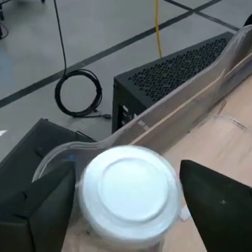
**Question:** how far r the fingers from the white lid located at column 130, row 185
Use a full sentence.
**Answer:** The gap between the jaw tips and the white lid located at column 130, row 185 is about 14mm.

